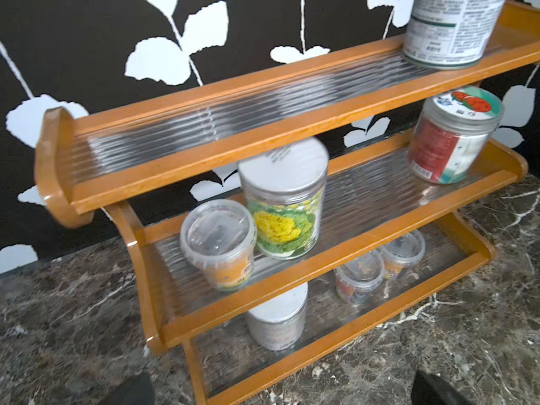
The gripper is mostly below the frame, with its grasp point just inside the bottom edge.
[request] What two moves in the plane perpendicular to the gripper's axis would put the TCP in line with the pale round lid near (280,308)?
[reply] To line the gripper up with the pale round lid near (280,308) in its own frame, it should move 0.3 cm left and 12.0 cm down.
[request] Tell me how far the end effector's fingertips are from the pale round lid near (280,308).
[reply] Around 21.2 cm to the pale round lid near (280,308).
